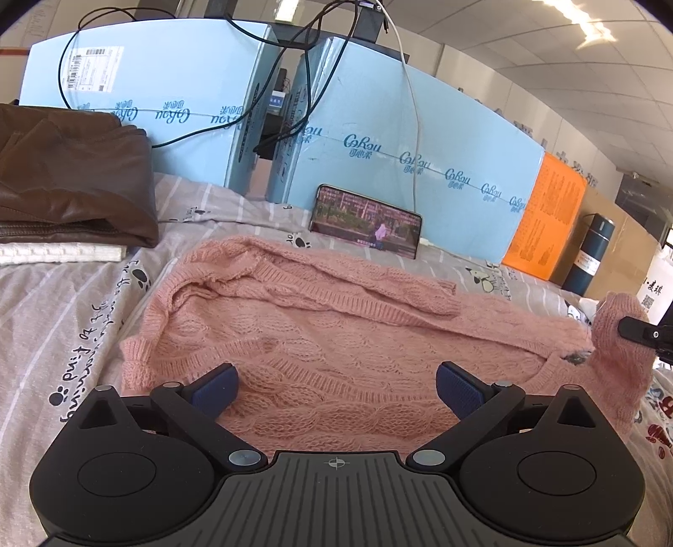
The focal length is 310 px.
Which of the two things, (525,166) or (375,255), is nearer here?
(375,255)

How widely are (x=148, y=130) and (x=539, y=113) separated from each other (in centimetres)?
518.0

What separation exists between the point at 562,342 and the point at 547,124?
5.12 meters

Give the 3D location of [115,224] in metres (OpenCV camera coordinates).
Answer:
(-0.184, -0.054, 0.208)

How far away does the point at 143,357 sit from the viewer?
0.13 m

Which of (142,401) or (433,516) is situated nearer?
(433,516)

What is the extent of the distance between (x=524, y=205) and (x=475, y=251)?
0.15 m

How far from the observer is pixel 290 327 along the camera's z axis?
0.20m

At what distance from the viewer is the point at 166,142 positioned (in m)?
0.33

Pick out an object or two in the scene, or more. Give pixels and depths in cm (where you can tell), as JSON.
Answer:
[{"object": "pink cable-knit sweater", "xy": [337, 337]}, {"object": "phone", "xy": [365, 226], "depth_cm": 41.3}, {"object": "folded brown jacket", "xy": [72, 177]}]

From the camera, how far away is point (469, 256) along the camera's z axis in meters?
0.55

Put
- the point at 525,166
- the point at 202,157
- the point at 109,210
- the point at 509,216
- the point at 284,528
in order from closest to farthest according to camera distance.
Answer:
the point at 284,528 → the point at 109,210 → the point at 202,157 → the point at 525,166 → the point at 509,216

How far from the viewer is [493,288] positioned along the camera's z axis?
40.1cm

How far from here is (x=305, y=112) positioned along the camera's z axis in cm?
34.6

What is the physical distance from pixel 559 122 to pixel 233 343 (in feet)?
18.26

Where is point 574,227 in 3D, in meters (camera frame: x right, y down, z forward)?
(0.580, -0.152, 0.599)

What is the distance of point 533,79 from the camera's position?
2.80 meters

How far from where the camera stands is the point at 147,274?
0.21 meters
